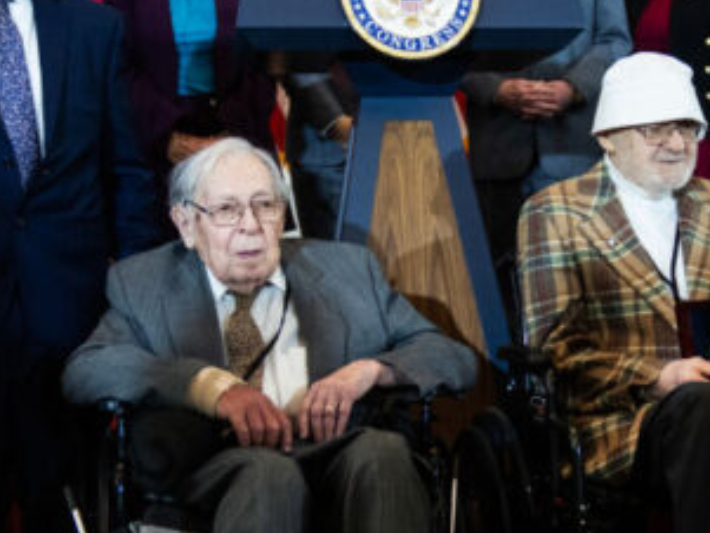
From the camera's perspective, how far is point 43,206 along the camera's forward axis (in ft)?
9.69

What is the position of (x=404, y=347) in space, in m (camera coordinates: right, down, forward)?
(0.09, 0.15, 2.84)

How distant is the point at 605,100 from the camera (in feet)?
10.4

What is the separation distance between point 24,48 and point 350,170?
32.8 inches

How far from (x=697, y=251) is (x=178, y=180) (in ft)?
3.36

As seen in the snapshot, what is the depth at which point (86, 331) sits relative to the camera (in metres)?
2.97

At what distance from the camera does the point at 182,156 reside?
13.6 feet

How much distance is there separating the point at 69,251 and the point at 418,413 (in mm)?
733

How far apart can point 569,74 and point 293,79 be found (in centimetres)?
73

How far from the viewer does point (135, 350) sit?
2.73 meters

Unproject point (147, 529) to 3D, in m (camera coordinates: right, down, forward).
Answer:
(-0.32, 0.41, 2.51)

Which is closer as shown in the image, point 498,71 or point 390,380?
point 390,380

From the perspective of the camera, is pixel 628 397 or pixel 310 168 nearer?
pixel 628 397

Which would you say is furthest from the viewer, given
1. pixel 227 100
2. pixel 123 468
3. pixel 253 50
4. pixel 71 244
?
pixel 227 100

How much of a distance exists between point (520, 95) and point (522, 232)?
945mm

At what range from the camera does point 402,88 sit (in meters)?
3.51

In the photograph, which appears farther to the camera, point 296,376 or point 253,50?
point 253,50

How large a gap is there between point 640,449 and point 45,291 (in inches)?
43.6

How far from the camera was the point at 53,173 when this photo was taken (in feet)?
9.74

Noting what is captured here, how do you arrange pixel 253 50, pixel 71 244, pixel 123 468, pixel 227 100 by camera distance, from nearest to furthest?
1. pixel 123 468
2. pixel 71 244
3. pixel 253 50
4. pixel 227 100

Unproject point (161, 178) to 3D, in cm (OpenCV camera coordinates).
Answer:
(-50, -23, 418)

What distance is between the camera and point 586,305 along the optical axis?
306 cm

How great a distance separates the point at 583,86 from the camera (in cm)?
403
